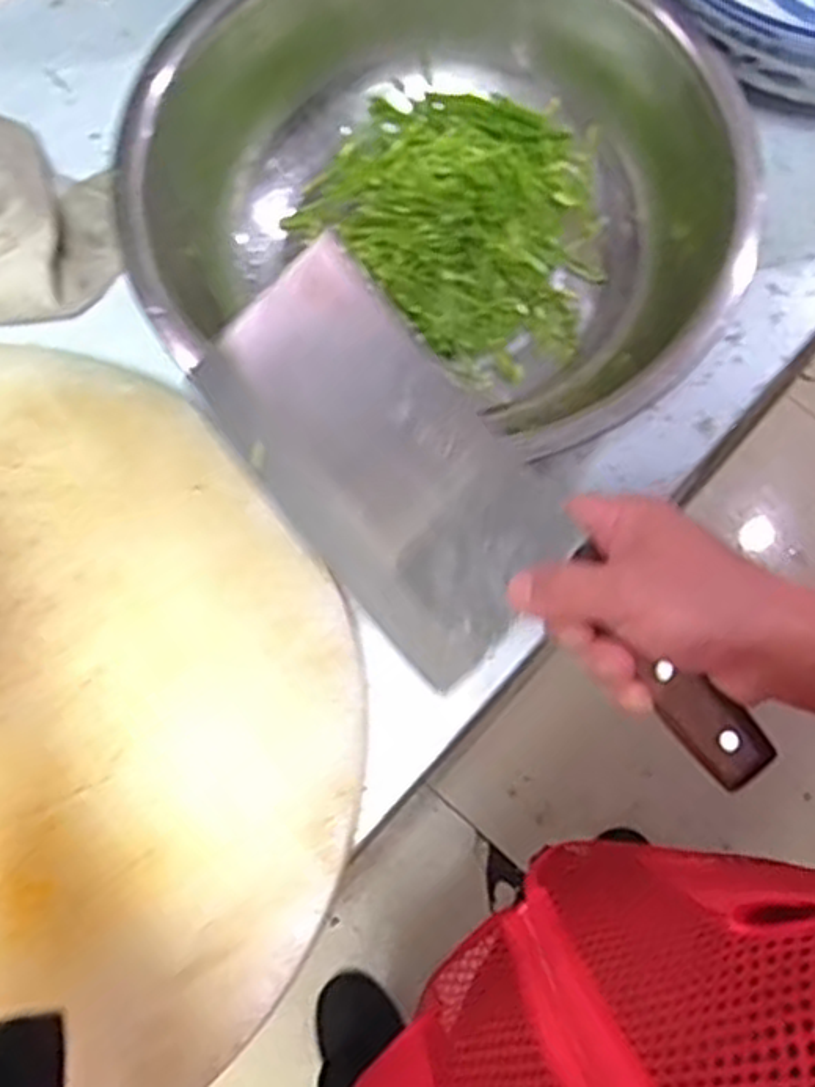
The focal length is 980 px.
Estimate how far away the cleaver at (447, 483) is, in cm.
46.4
